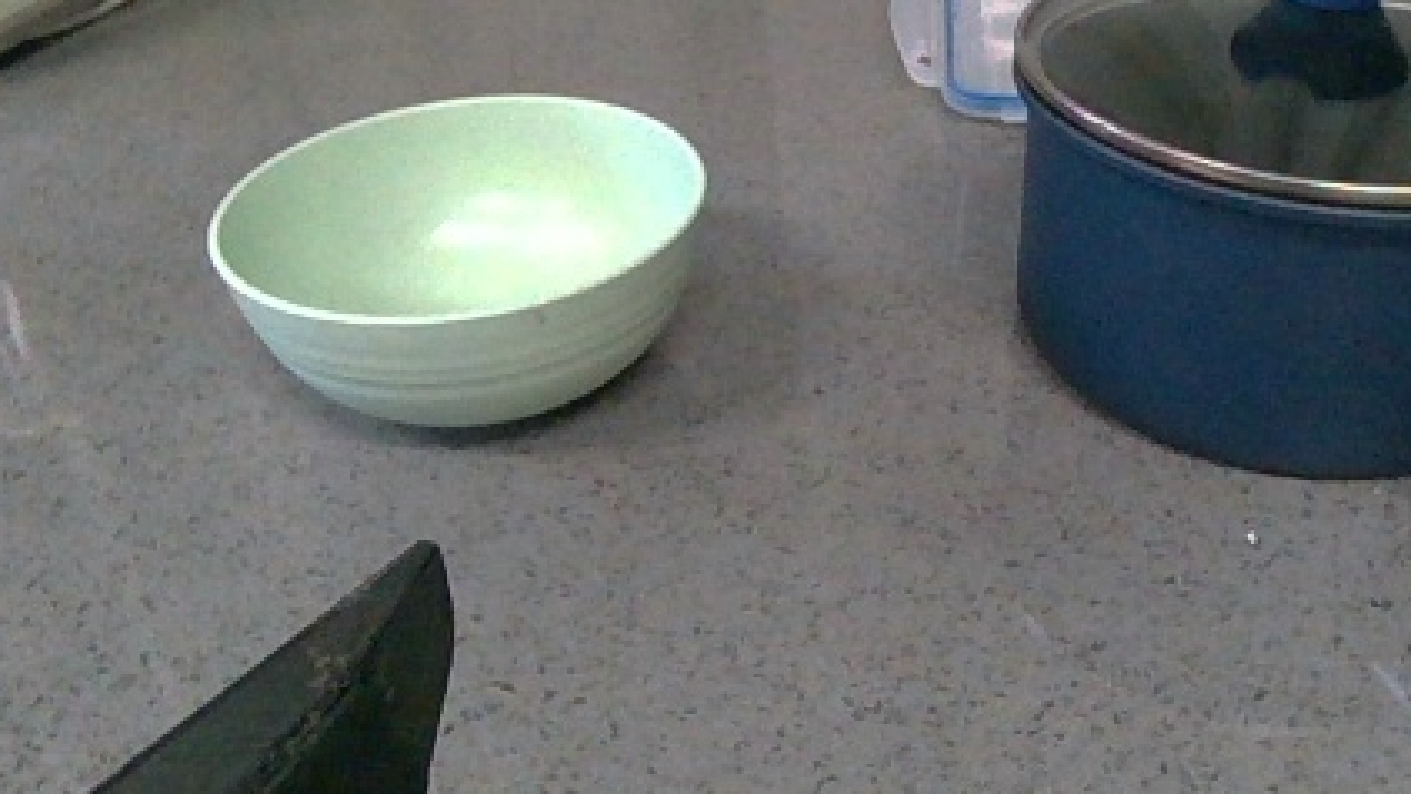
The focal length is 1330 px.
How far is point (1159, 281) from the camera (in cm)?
33.2
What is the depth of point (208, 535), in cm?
33.0
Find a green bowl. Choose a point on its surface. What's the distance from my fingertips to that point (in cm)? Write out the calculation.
Where the fingertips would meet: at (966, 581), depth ≈ 10.0 cm
Green bowl: at (455, 265), depth ≈ 41.8 cm
Ahead = object depth − fingertip depth = 41.8 − 10.0 = 31.8 cm
Right of the fingertips ≈ -13.6 cm
Down from the fingertips ≈ -2.8 cm
Total distance = √(ahead² + right² + down²) = √(31.8² + (-13.6)² + (-2.8)²) = 34.7 cm
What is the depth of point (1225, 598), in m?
0.31
